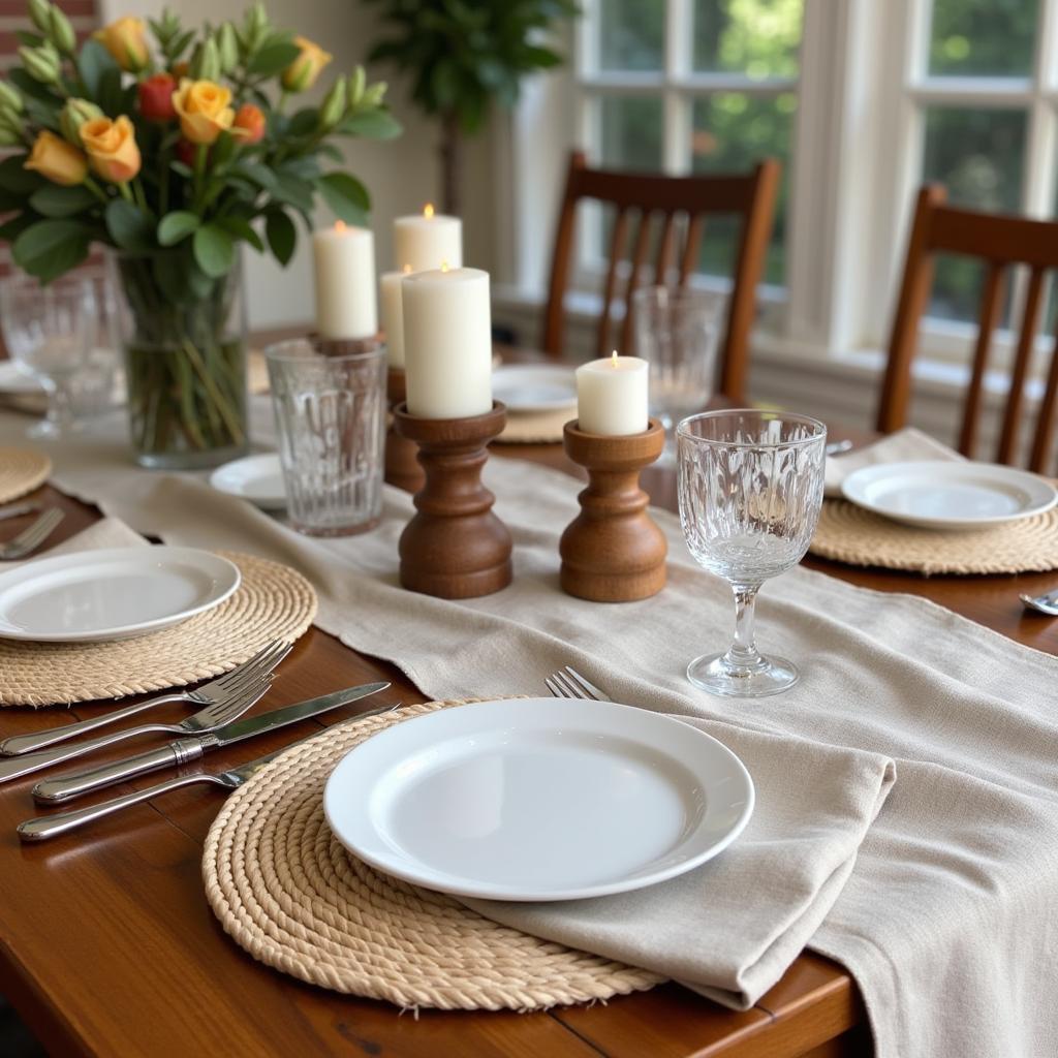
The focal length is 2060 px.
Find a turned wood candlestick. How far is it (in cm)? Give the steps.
Pixel: (453, 509)
Endpoints: (450, 421), (457, 598)
Apparent size = sqrt((457 - 450)**2 + (598 - 421)**2) = 177 px
Physical size ~ 13.7 cm
Depth = focal length * physical size / apparent size = 2060 * 13.7 / 177 = 159.4 cm
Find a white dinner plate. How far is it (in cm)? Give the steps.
Pixel: (539, 800)
Endpoints: (323, 803), (752, 797)
Apparent size = sqrt((752 - 323)**2 + (803 - 797)**2) = 429 px
Physical size ~ 25.4 cm
Depth = focal length * physical size / apparent size = 2060 * 25.4 / 429 = 122.0 cm
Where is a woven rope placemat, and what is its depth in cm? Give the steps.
Pixel: (373, 908)
Endpoints: (215, 822), (647, 987)
Apparent size = sqrt((647 - 215)**2 + (987 - 822)**2) = 462 px
Physical size ~ 25.5 cm
Depth = focal length * physical size / apparent size = 2060 * 25.5 / 462 = 113.7 cm
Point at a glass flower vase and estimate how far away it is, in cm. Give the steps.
Pixel: (184, 361)
Endpoints: (172, 251), (194, 469)
Apparent size = sqrt((194 - 172)**2 + (469 - 251)**2) = 219 px
Physical size ~ 20.5 cm
Depth = focal length * physical size / apparent size = 2060 * 20.5 / 219 = 192.8 cm
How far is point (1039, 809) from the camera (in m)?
1.217
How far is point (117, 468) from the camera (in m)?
1.980
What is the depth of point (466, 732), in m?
1.291
